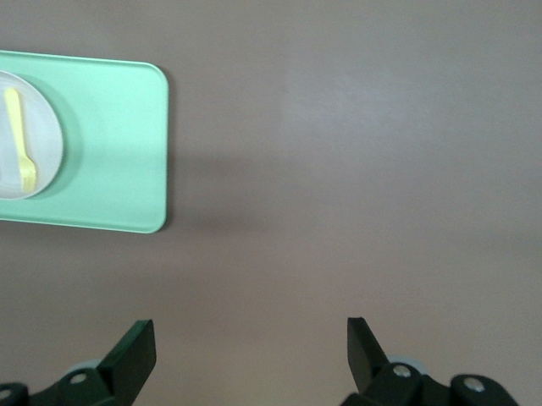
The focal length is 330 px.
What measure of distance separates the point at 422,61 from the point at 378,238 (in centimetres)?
27.4

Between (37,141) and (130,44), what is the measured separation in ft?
0.709

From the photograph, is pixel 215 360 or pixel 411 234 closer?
pixel 411 234

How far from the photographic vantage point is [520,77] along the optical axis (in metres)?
0.471

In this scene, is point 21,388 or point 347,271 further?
point 347,271

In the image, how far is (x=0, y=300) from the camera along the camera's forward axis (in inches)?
23.16

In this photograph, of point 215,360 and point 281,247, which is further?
point 215,360

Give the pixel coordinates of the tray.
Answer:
[110,144]

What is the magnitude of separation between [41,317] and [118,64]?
1.545 feet

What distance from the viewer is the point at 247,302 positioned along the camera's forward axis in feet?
1.865

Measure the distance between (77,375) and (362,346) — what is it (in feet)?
0.320

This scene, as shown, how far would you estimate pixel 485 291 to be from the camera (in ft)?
1.789

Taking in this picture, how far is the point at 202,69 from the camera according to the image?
0.488 metres

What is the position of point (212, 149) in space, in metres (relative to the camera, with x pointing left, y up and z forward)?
(0.095, 0.086, 0.513)

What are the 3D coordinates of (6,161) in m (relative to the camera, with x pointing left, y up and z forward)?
(0.430, 0.070, 0.523)

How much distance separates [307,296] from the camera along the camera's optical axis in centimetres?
56.1

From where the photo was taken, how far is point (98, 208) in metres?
0.539

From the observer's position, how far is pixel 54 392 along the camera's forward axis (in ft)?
0.325
